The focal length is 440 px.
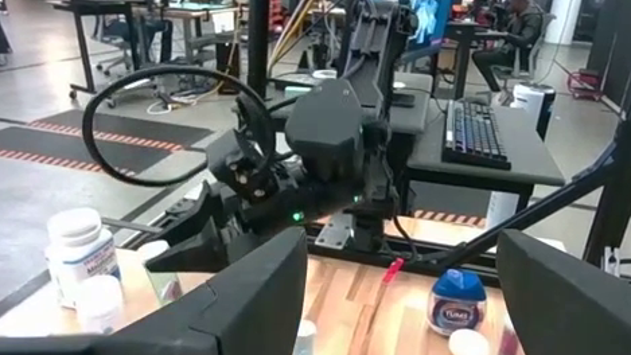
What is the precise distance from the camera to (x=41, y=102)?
159.94 inches

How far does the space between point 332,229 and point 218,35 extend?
4.178m

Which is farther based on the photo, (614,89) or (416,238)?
(614,89)

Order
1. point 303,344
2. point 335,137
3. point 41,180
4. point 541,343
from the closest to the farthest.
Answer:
1. point 541,343
2. point 335,137
3. point 303,344
4. point 41,180

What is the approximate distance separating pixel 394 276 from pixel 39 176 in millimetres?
2791

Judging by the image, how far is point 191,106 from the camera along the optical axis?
4093 mm

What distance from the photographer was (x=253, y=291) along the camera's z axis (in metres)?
0.073

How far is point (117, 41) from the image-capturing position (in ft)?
14.382

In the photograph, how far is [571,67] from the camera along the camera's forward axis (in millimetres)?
5021

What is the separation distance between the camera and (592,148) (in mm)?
3405

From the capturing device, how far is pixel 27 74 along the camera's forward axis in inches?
193.96

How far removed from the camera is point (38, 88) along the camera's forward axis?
4.482 meters

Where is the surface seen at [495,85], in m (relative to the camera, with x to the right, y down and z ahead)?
(1.799, -0.920, 4.153)

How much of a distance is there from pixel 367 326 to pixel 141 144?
304.8 centimetres

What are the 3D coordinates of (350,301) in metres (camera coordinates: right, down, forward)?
(0.053, 0.184, 0.644)

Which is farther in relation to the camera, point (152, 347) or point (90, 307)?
point (90, 307)

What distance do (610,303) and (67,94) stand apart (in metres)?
4.887

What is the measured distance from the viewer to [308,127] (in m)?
0.347

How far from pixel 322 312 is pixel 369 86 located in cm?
33.4

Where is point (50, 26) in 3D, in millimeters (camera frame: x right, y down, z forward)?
(-3499, -2019, 6143)

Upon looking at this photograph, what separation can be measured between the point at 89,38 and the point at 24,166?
2426 millimetres

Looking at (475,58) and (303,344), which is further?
(475,58)

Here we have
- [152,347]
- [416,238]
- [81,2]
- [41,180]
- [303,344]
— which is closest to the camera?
[152,347]
